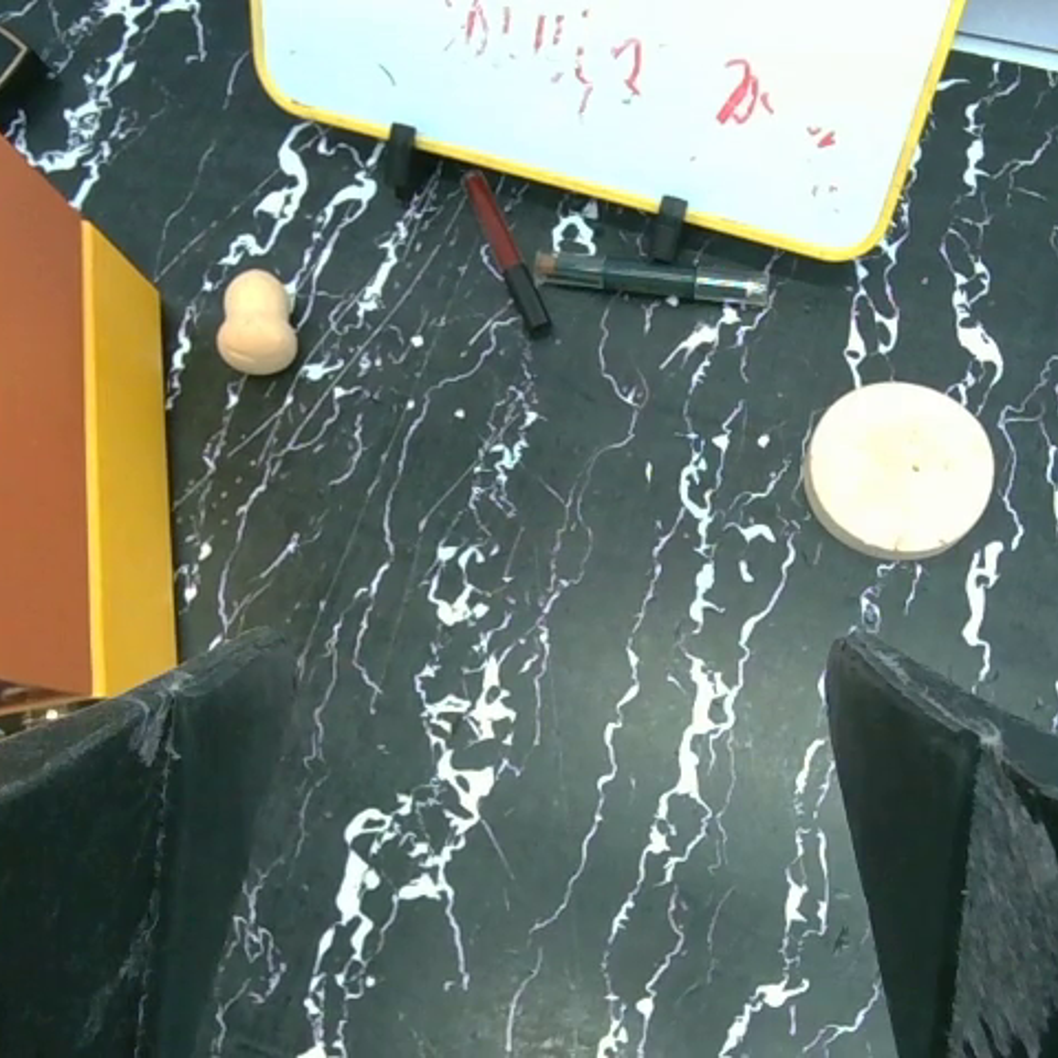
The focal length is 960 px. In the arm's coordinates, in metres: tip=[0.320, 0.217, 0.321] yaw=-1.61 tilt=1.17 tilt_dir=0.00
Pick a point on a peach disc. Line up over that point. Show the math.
Peach disc: pixel (898, 468)
Where the gripper would land: (644, 772)
Gap right in the picture ≈ 0.125 m
Gap up in the picture ≈ 0.138 m
Picture right, in the arm's axes = (cos(yaw), sin(yaw)) = (cos(-1.61), sin(-1.61)) = (-0.039, -0.999)
Picture up, in the arm's axes = (-sin(yaw), cos(yaw)) = (0.999, -0.039)
Move = gap right · picture right + gap up · picture up = 0.125 · (-0.039, -0.999) + 0.138 · (0.999, -0.039) = (0.133, -0.130) m
New position = tip + move = (0.320, 0.217) + (0.133, -0.130) = (0.453, 0.087) m
Length of the move = √(0.133² + (-0.130)²) = 0.186 m
Lined up before moving (within 0.02 m)? 0.186 ≥ 0.02, so no
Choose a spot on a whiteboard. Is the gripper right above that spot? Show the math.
Whiteboard: pixel (616, 91)
Where the gripper would land: (644, 772)
Gap right in the picture ≈ -0.003 m
Gap up in the picture ≈ 0.316 m
Picture right, in the arm's axes = (cos(yaw), sin(yaw)) = (cos(-1.61), sin(-1.61)) = (-0.039, -0.999)
Picture up, in the arm's axes = (-sin(yaw), cos(yaw)) = (0.999, -0.039)
Move = gap right · picture right + gap up · picture up = -0.003 · (-0.039, -0.999) + 0.316 · (0.999, -0.039) = (0.316, -0.009) m
New position = tip + move = (0.320, 0.217) + (0.316, -0.009) = (0.636, 0.208) m
Length of the move = √(0.316² + (-0.009)²) = 0.316 m
Lined up (within 0.02 m)? 0.316 ≥ 0.02, so no
